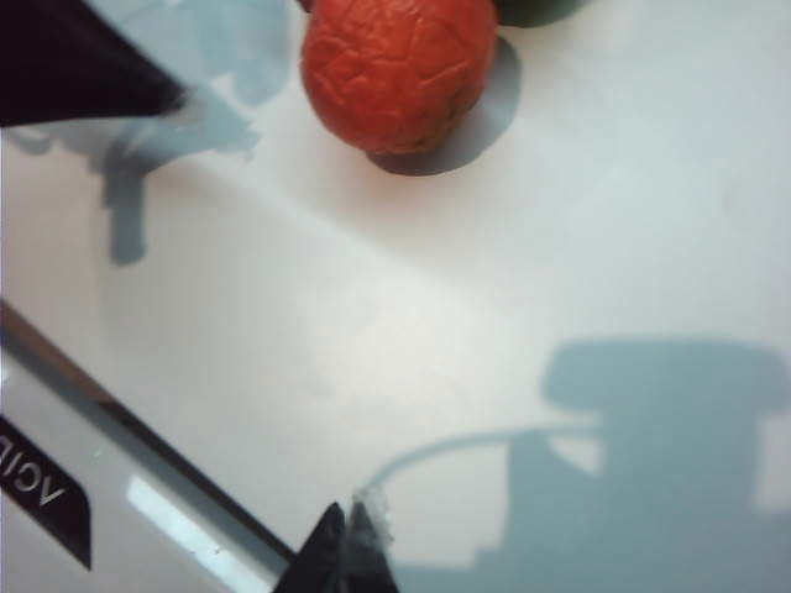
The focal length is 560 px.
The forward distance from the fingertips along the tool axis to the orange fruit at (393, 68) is 14.2cm.
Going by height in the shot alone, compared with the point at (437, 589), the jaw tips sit higher.
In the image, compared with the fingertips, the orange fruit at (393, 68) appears higher.
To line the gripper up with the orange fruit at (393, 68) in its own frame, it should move 0.3cm right and 4.7cm up.
